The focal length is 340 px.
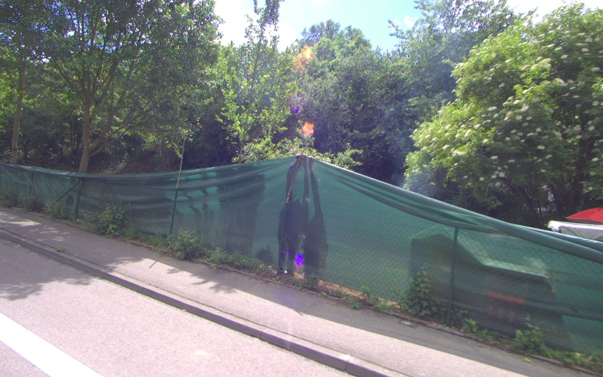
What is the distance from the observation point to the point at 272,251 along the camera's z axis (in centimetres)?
621

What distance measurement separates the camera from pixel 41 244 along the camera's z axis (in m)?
6.55

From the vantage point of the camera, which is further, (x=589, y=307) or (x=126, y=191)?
(x=126, y=191)

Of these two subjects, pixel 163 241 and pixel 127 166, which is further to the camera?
pixel 127 166

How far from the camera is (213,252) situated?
686 cm

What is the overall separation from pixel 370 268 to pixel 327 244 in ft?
2.54

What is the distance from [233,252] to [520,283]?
4.70 metres

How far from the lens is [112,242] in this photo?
7510 mm

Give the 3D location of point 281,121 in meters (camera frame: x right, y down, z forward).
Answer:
(-0.59, -1.87, 10.11)

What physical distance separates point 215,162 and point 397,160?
14.4 meters

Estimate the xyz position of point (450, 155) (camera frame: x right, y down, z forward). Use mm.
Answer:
(3733, -797, 8815)

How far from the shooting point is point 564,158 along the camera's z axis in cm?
769

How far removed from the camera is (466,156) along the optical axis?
810cm

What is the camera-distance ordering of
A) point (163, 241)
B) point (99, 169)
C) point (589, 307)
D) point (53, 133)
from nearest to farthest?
point (589, 307) < point (163, 241) < point (53, 133) < point (99, 169)

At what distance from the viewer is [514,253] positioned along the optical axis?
14.5 ft

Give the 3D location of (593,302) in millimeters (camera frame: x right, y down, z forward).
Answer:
(3380, 1278, 4067)

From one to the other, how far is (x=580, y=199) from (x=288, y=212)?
887 cm

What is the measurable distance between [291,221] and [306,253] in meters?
0.59

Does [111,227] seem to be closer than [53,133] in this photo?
Yes

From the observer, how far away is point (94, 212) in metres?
8.74

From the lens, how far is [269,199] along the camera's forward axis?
249 inches

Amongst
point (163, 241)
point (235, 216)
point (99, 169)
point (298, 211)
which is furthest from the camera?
point (99, 169)

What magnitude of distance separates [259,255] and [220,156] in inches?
843
